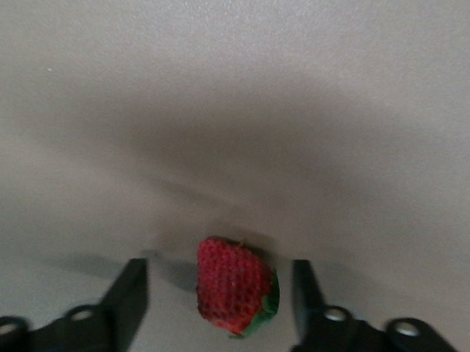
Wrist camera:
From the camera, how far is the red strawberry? 13.7cm
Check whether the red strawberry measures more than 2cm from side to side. yes
